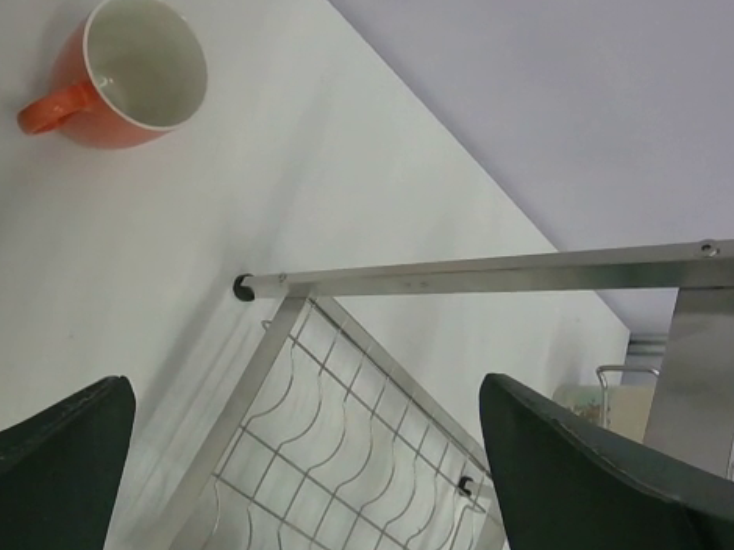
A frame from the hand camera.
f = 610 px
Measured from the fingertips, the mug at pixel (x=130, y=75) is 0.358 m away.
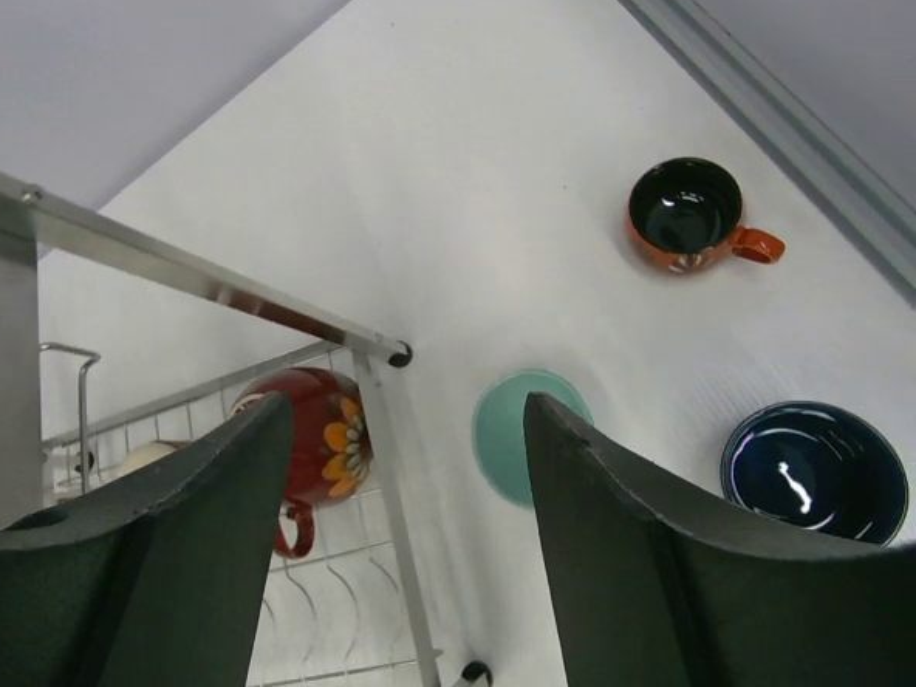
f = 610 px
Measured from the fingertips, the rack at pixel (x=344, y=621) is 0.420 m away.
